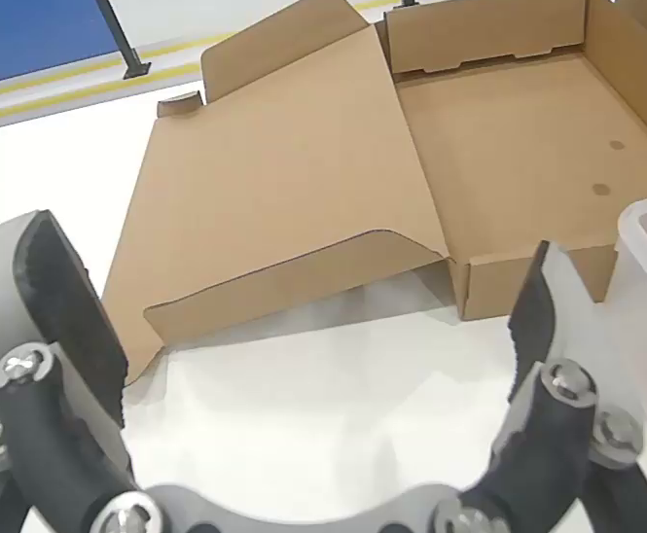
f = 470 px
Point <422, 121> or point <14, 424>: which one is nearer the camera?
point <14, 424>

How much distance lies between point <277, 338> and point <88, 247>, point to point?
0.215 m

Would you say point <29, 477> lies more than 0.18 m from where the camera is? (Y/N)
N

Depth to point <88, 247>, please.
0.419 m

